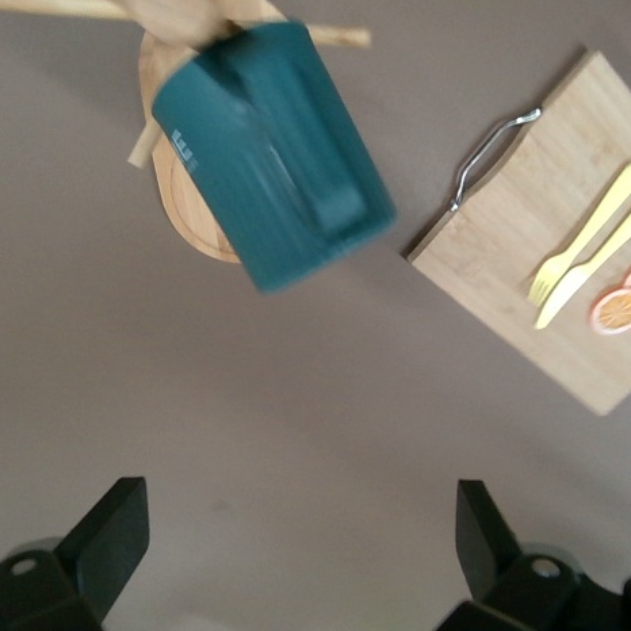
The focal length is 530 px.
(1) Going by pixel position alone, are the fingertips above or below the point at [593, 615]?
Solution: The fingertips appear above the point at [593, 615] in the image.
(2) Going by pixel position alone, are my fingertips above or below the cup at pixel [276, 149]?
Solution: The fingertips appear below the cup at pixel [276, 149] in the image.
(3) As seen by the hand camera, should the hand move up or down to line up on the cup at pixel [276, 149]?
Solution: Nudge it up.
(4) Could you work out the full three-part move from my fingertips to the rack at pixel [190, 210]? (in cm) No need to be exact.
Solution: 11 cm left, 12 cm up and 30 cm forward in the hand's frame.
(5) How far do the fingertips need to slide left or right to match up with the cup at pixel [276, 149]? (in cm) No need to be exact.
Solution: 1 cm left or so.
